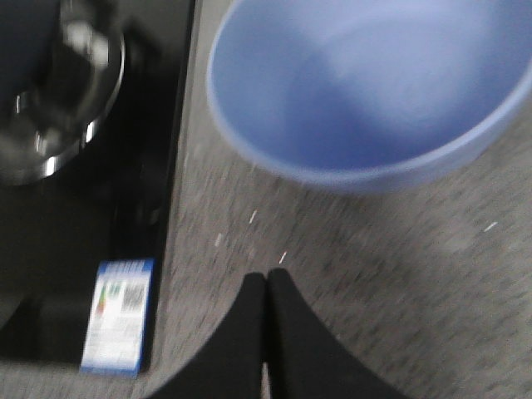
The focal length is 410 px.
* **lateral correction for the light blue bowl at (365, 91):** right
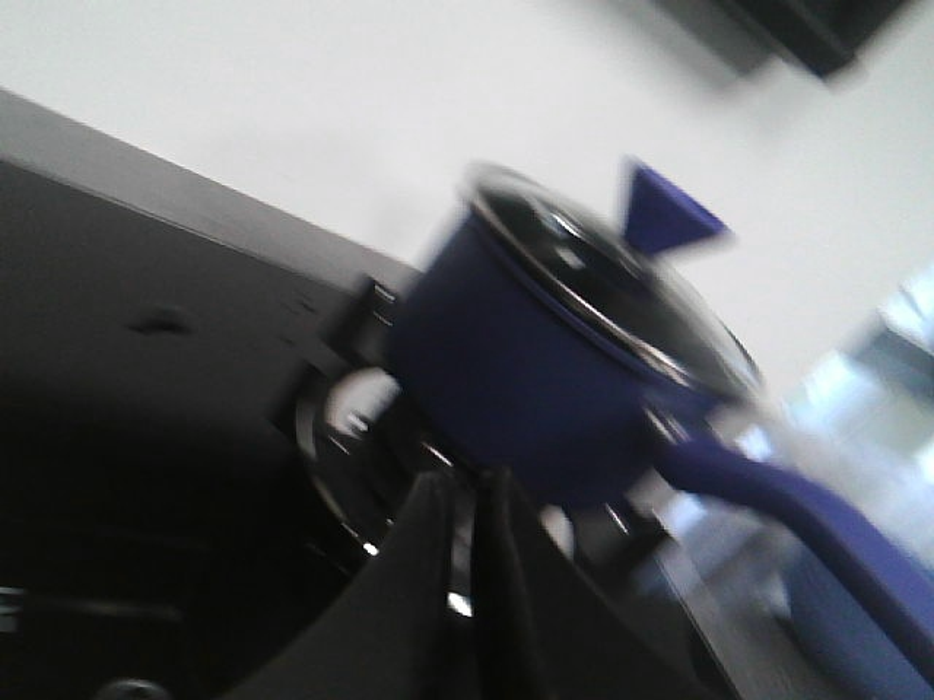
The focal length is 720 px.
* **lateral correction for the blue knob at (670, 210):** right
